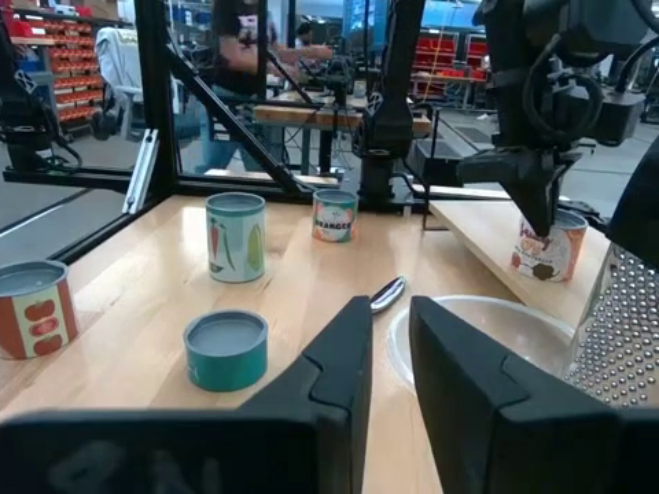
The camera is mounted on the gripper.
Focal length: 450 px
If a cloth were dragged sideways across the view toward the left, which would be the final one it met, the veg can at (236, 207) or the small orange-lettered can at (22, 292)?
the small orange-lettered can

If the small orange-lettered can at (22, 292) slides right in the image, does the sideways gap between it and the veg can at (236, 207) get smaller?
yes

